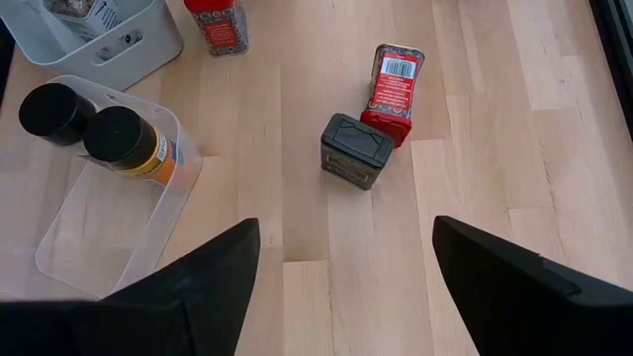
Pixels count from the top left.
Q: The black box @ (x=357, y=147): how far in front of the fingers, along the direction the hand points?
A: 16.3 cm
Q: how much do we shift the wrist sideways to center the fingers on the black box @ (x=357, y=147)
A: 2.5 cm to the right
